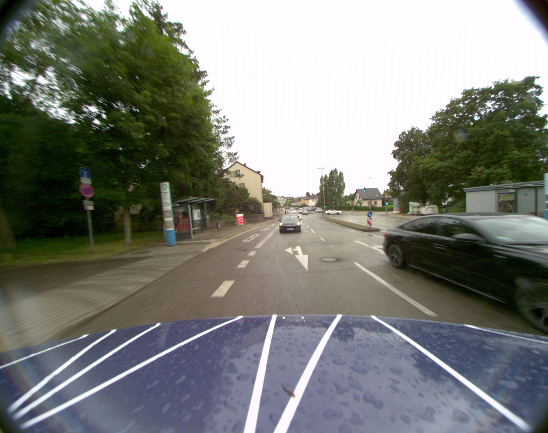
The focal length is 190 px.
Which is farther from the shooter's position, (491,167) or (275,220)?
(275,220)

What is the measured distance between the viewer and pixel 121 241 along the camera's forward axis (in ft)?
42.7

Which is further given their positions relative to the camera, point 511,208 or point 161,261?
point 511,208

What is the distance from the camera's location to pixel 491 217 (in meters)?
19.9

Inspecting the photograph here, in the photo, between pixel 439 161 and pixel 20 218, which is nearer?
pixel 20 218

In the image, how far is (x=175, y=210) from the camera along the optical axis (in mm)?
12878

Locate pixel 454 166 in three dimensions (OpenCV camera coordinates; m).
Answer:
(23.93, -6.97, 25.62)

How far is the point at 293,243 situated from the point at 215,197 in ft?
36.1

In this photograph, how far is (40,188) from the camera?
37.5 feet

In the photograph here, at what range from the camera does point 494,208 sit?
1965 centimetres

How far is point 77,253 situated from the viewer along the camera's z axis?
8988mm

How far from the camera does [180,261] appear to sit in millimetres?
7489

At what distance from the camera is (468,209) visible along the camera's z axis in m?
22.7

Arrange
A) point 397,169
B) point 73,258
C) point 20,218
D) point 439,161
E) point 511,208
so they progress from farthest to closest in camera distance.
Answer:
1. point 397,169
2. point 439,161
3. point 511,208
4. point 20,218
5. point 73,258

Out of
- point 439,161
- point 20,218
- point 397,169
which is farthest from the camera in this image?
point 397,169

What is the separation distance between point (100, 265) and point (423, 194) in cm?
4808

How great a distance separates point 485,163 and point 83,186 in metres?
39.0

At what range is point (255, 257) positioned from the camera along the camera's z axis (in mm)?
7783

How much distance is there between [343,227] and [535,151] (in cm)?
2297

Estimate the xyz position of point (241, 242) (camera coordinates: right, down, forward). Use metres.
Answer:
(-2.10, 1.49, 12.12)

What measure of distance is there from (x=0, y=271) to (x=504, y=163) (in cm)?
4211

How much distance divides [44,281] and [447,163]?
39.3m

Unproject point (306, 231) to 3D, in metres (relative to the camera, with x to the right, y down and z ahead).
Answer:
(2.79, 1.17, 17.35)
